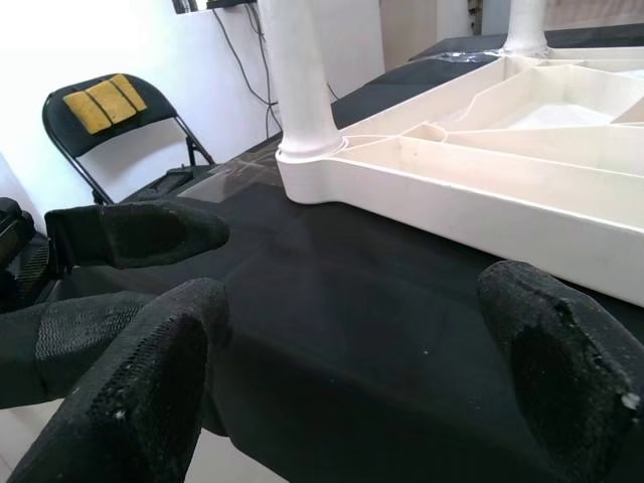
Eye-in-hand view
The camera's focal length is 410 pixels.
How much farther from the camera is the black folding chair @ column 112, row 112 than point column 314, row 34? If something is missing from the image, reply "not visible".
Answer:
approx. 901 millimetres
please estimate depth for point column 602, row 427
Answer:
approx. 60 millimetres
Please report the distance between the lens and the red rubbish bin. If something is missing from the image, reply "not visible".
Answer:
not visible
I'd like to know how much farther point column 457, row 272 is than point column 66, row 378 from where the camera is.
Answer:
approx. 104 millimetres
